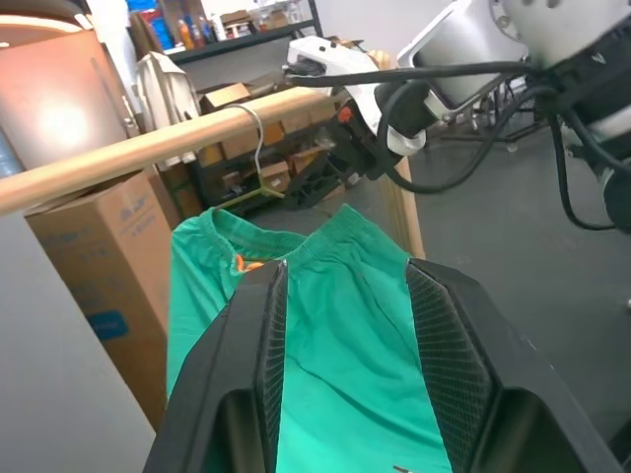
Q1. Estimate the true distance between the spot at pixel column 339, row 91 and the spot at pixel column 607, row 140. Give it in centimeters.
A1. 17.9 cm

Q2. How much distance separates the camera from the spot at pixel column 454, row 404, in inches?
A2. 2.9 in

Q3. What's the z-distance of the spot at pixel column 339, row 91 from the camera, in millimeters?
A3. 276 mm

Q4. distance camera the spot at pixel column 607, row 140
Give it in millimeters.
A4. 249 mm

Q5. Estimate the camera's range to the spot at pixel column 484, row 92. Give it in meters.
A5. 0.245 m

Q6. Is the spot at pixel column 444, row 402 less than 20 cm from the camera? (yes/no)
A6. Yes

